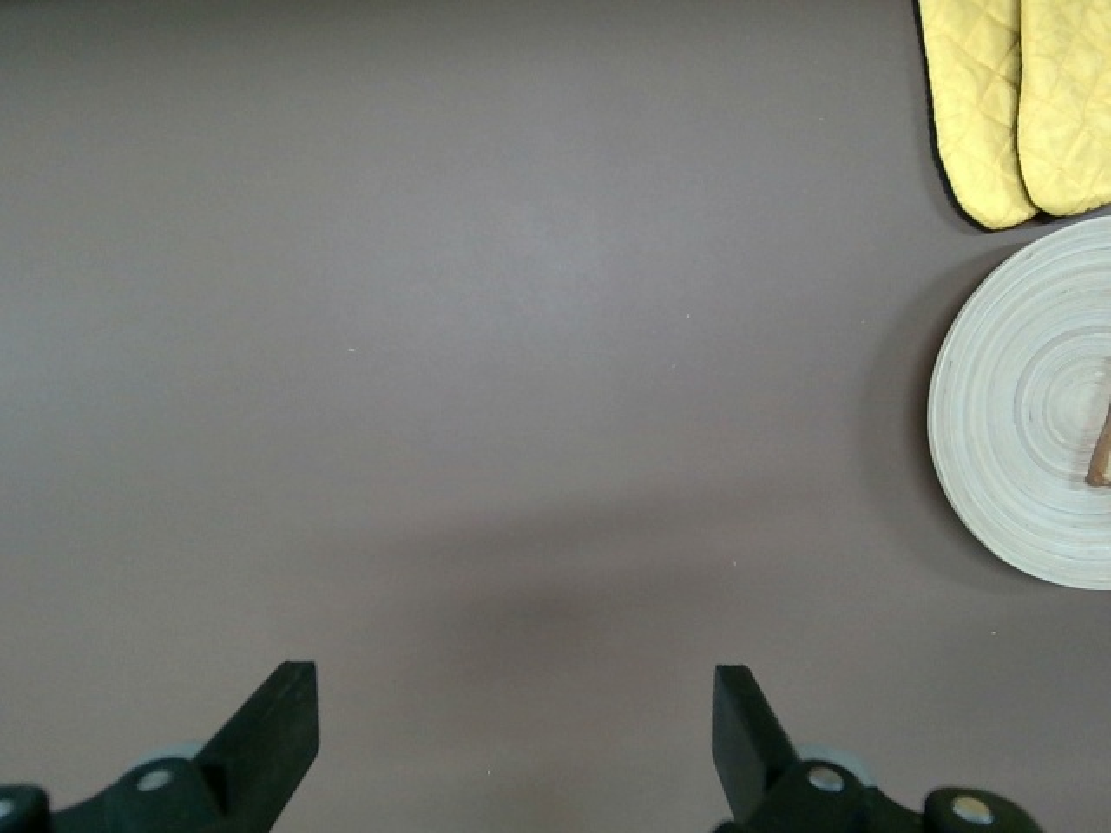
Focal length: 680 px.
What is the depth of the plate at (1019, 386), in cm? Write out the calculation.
Physical size ≈ 26.0 cm
Opposite edges: (1018, 252), (1018, 568)
Apparent size = 568 - 252 = 316 px
Distance from the camera = focal length × physical size / apparent size = 680 × 26.0 / 316 = 55.9 cm
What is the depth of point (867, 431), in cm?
56.6
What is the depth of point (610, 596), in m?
0.574
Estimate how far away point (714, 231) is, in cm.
55.0
